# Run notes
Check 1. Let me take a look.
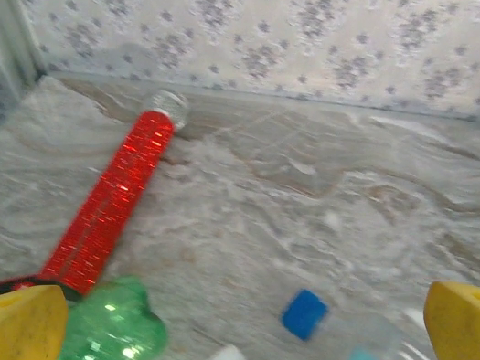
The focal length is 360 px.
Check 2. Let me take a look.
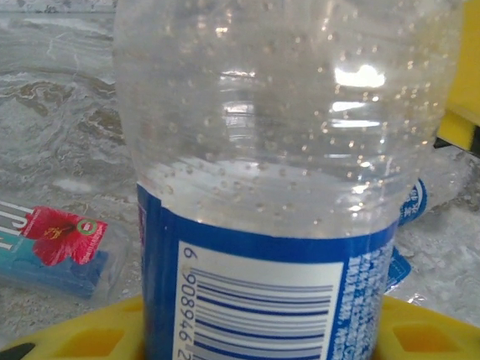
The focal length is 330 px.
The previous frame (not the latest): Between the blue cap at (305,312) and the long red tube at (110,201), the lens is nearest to the blue cap.
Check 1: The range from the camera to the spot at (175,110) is 37.0 centimetres.
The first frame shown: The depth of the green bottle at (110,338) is 21.6 centimetres.
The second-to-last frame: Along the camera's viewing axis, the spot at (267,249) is 31.9 centimetres out.
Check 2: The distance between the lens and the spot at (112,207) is 30.4 centimetres.
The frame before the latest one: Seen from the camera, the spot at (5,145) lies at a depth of 37.5 centimetres.
